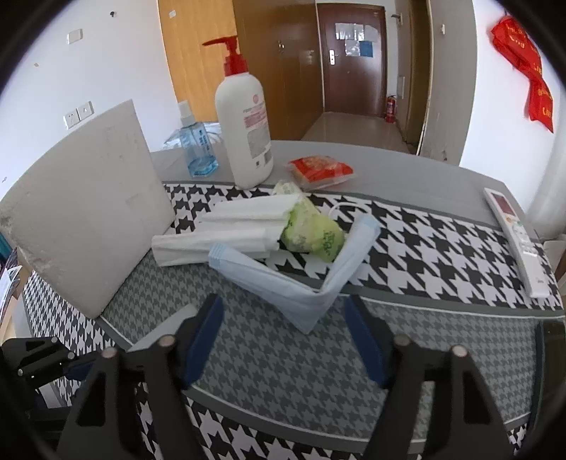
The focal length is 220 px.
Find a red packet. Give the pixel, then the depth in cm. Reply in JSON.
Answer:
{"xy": [320, 170], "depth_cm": 24.6}

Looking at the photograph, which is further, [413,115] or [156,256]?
[413,115]

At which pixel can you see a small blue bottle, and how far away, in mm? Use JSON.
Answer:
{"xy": [198, 149], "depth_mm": 294}

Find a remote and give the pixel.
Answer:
[513,230]

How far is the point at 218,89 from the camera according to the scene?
18.9 centimetres

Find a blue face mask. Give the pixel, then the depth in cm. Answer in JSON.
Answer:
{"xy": [283, 280], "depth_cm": 12.3}

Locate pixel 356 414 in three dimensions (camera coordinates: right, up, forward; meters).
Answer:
(0.046, -0.109, 0.098)

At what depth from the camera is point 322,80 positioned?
9.038 ft

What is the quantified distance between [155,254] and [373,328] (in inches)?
7.69

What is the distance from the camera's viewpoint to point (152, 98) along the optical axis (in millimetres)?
1005

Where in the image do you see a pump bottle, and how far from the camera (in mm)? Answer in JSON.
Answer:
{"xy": [244, 131], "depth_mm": 221}

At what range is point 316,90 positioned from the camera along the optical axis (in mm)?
2568

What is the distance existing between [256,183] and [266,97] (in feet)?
4.694

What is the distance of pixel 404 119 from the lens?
2075 millimetres

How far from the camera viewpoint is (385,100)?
2639 mm

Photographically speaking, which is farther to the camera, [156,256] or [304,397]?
[156,256]

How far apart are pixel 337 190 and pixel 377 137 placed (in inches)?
101.34

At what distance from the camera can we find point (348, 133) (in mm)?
2373

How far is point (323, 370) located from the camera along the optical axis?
12.3cm

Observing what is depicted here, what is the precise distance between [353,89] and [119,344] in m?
3.795

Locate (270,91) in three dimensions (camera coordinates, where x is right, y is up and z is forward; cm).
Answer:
(-10.0, 111.7, 134.8)

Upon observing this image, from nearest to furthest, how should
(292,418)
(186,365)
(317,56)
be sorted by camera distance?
1. (186,365)
2. (292,418)
3. (317,56)

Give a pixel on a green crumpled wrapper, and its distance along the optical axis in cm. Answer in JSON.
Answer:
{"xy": [311, 234], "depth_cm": 17.0}
